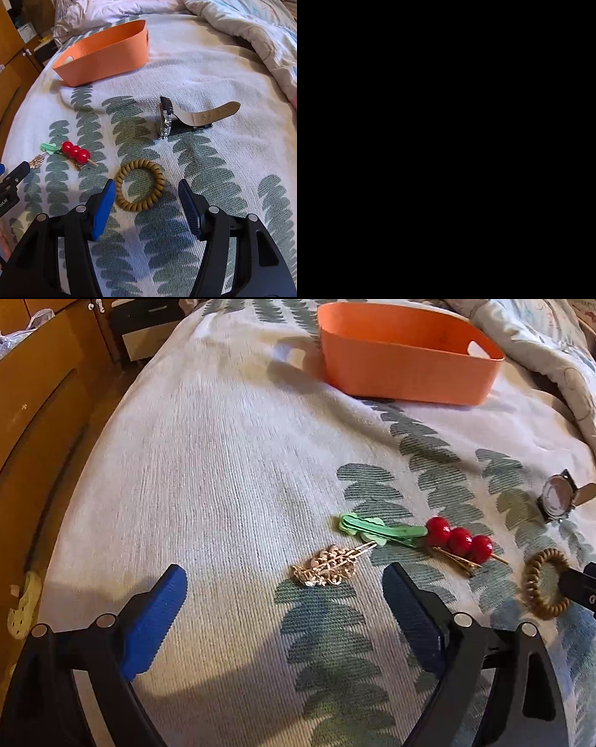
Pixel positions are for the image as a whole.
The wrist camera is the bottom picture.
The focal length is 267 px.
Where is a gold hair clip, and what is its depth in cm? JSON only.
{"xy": [327, 566], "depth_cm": 14.3}
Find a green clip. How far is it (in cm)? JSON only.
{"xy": [377, 530], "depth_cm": 15.4}
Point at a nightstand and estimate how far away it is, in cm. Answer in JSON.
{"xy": [144, 315], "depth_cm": 92.5}
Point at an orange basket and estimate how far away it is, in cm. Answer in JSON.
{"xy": [403, 353], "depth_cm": 18.3}
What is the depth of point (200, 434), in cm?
20.3
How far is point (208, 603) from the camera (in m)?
0.129
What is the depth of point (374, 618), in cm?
12.6
